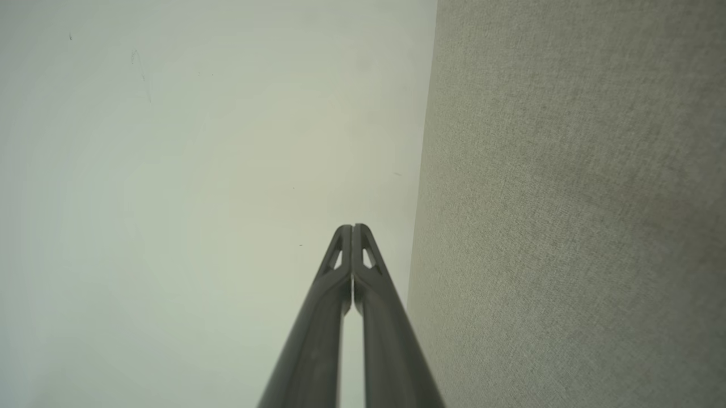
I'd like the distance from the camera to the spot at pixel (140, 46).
Its depth is about 38.9 centimetres.
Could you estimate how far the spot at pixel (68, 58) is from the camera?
Maybe 38.3 centimetres.
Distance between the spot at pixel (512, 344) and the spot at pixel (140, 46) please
59.1 centimetres
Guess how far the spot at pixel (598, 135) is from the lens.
The camera is 13.6 centimetres from the spot at pixel (598, 135).
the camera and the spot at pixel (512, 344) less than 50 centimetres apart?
yes
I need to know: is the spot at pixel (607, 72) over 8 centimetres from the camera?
yes
